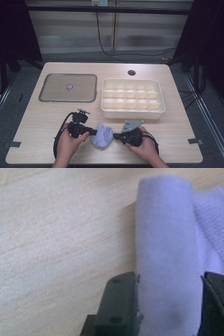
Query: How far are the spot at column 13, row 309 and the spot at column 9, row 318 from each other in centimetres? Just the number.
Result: 0.4
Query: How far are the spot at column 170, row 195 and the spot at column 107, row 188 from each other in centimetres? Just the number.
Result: 4.1
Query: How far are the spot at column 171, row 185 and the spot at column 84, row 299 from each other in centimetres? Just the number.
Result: 5.8
